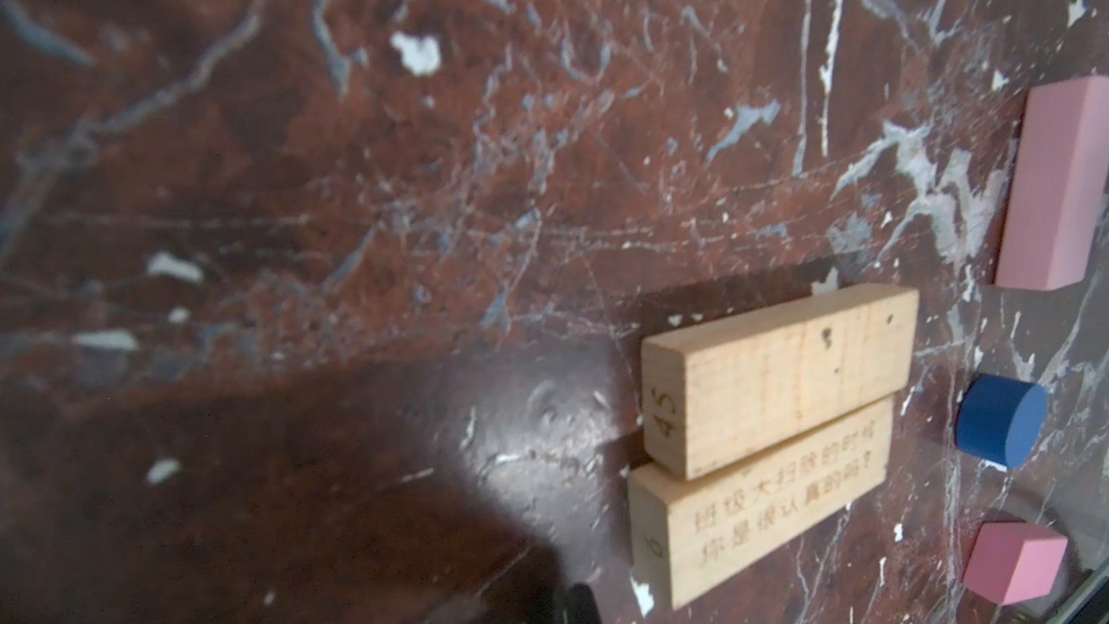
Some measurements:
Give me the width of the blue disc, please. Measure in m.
0.030 meters.
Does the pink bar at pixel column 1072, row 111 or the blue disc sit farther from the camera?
The blue disc.
